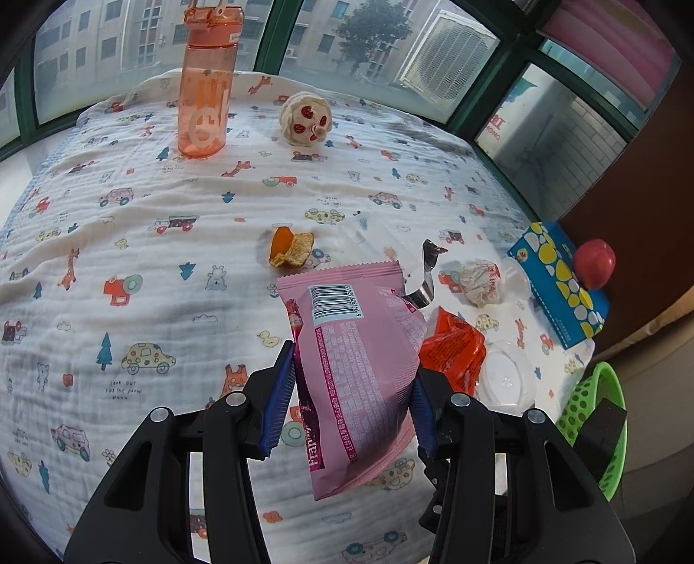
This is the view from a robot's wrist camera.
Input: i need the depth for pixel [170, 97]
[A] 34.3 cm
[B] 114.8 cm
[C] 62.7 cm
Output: A
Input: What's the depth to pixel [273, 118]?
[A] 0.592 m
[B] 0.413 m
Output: B
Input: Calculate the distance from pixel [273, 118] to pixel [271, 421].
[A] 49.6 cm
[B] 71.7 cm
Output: A
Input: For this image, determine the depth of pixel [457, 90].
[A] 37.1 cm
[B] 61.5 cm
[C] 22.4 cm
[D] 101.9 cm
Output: B
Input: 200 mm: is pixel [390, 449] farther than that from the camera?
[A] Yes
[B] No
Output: B
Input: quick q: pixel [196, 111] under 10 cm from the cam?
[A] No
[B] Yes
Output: A
